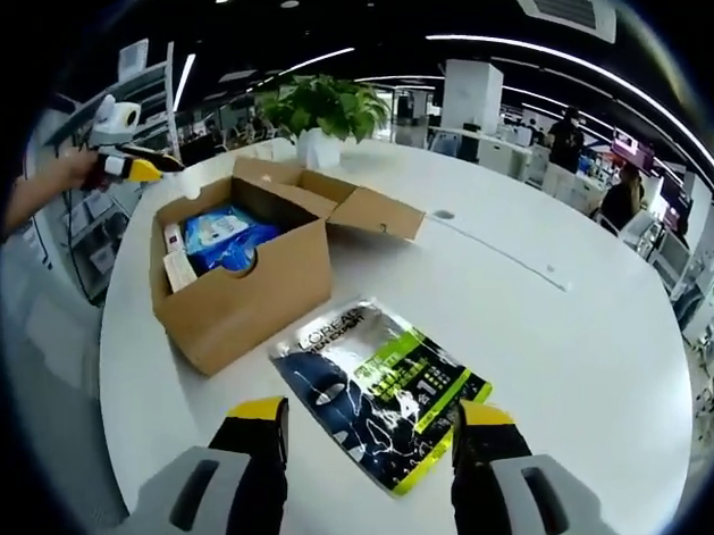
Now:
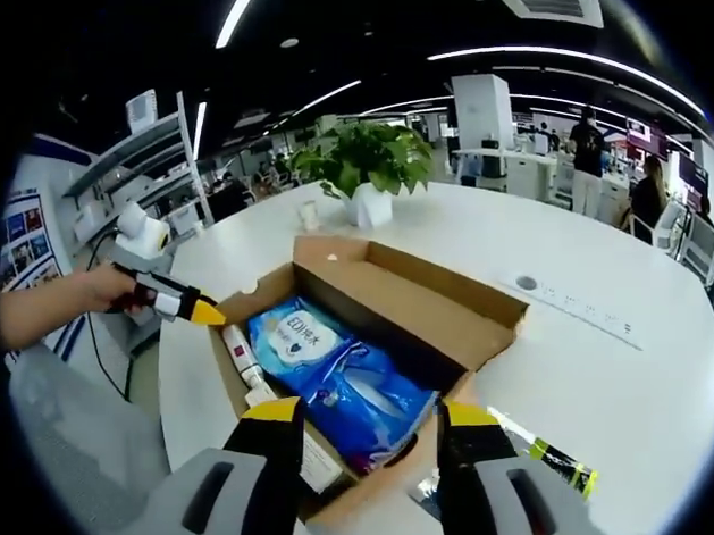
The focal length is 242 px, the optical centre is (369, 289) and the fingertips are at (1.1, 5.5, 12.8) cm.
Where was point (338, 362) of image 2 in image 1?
[239, 238]
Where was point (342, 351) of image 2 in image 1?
[245, 231]
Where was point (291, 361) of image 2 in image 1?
[208, 244]
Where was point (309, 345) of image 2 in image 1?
[225, 233]
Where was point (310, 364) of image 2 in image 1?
[220, 242]
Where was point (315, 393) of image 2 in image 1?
[215, 258]
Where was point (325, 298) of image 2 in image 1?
[250, 203]
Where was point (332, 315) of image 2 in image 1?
[251, 215]
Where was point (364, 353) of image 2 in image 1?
[258, 227]
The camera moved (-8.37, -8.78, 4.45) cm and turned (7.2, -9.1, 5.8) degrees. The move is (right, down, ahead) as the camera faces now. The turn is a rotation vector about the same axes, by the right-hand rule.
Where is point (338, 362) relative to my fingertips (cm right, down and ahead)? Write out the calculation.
Same point in image 1: (239, 238)
Lens distortion: too large to triangulate
Depth ≈ 23.2 cm
Right of the camera ≈ -3.1 cm
Down from the camera ≈ 7.4 cm
Offset = (right, down, depth) - fingertips = (-3.1, 7.4, 23.2) - (1.1, 5.5, 12.8) = (-4.2, 1.9, 10.4) cm
Between the fingers? no
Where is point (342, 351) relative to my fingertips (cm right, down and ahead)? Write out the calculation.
Same point in image 1: (245, 231)
Lens distortion: too large to triangulate
Depth ≈ 24.5 cm
Right of the camera ≈ -2.8 cm
Down from the camera ≈ 6.5 cm
Offset = (right, down, depth) - fingertips = (-2.8, 6.5, 24.5) - (1.1, 5.5, 12.8) = (-3.9, 1.0, 11.7) cm
Between the fingers? no
